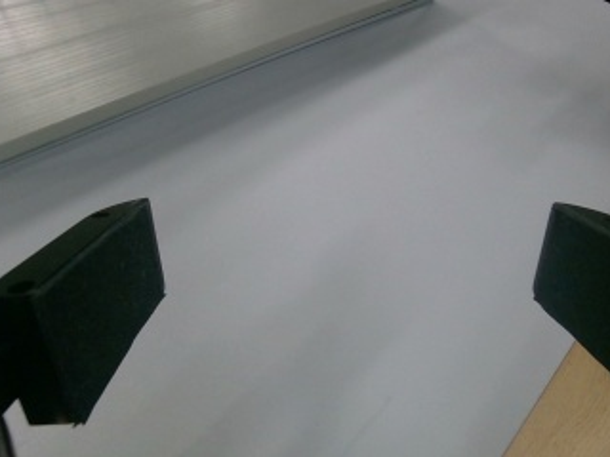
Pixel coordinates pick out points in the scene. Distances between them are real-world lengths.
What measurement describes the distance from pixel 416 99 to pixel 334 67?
6.4cm

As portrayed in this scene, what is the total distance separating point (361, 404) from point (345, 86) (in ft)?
0.69

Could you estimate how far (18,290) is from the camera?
2.48 inches

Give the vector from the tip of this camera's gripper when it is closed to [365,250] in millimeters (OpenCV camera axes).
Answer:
(16, 5, 97)

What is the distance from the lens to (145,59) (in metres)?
0.25

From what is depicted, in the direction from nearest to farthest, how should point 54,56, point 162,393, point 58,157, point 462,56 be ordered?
point 162,393 < point 58,157 < point 54,56 < point 462,56

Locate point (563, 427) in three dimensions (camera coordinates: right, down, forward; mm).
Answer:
(108, 83, 168)

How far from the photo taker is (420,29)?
1.133 ft

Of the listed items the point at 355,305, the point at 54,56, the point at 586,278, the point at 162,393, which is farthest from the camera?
the point at 54,56

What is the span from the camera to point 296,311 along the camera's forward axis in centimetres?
18.4

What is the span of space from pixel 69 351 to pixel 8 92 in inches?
8.56

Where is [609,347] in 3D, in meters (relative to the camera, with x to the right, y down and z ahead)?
(0.057, 0.023, 0.076)

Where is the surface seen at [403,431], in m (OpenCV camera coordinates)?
(0.038, 0.079, 0.160)

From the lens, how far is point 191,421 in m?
0.15

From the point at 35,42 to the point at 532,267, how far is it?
1.029ft

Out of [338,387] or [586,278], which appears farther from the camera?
[338,387]

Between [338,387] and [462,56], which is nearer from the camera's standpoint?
[338,387]

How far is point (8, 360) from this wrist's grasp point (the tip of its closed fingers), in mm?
78

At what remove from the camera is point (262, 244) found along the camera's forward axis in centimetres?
20.3

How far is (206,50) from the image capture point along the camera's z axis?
0.871ft

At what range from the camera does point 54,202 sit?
203 millimetres

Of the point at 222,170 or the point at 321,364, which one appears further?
the point at 222,170

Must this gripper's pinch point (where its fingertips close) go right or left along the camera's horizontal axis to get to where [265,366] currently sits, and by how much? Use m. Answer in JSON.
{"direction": "left", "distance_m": 0.030}

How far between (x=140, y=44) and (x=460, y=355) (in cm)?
25.6

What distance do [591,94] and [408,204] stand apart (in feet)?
0.71

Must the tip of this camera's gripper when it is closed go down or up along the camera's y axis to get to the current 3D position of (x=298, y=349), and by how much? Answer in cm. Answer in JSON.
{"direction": "down", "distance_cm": 4.5}

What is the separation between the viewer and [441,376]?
0.572 ft
